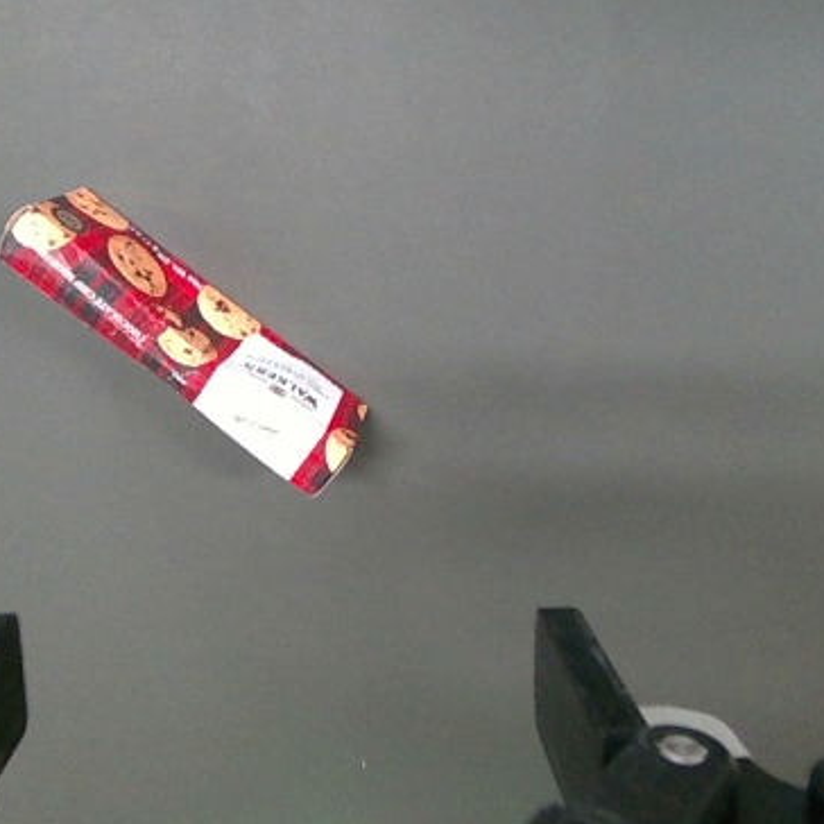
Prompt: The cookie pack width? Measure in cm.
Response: 6.6

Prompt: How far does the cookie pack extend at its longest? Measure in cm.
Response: 24.0

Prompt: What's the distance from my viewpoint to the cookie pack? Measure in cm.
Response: 50.5

